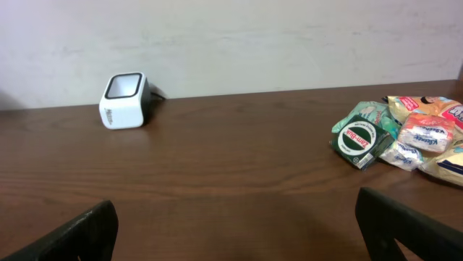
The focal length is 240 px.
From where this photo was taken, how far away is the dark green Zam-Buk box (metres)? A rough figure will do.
0.34

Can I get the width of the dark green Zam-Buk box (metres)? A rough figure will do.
0.06

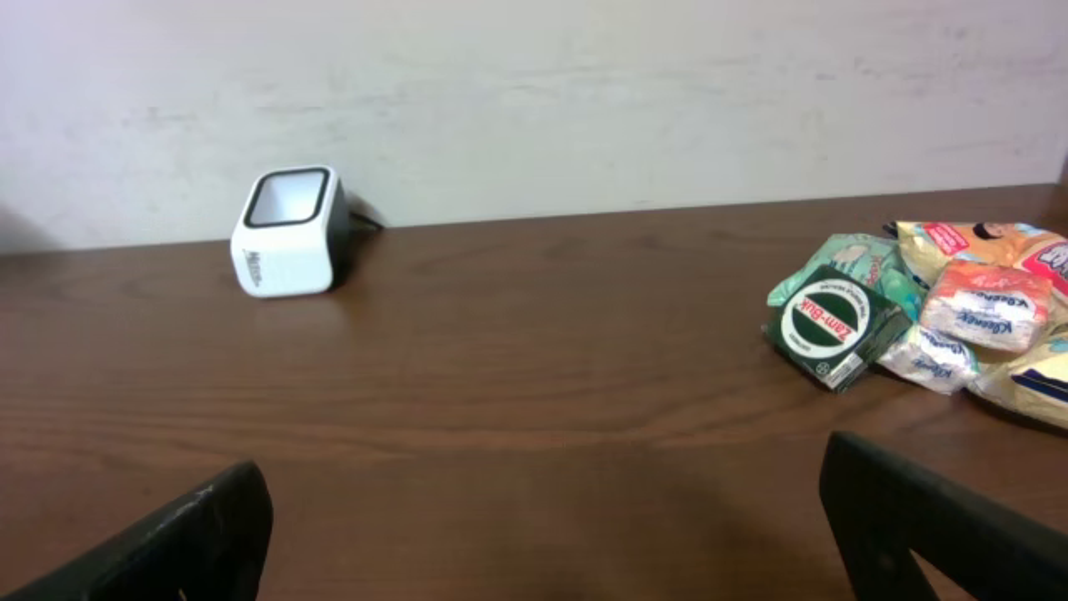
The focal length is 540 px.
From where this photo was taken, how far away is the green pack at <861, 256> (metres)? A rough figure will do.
0.40

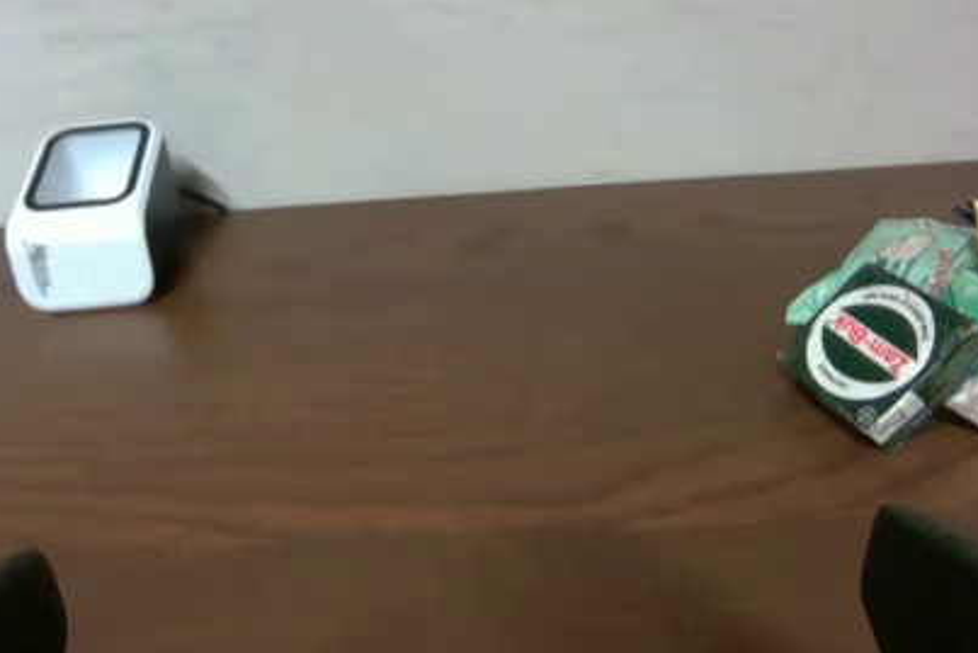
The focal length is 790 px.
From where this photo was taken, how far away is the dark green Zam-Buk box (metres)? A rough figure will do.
0.34

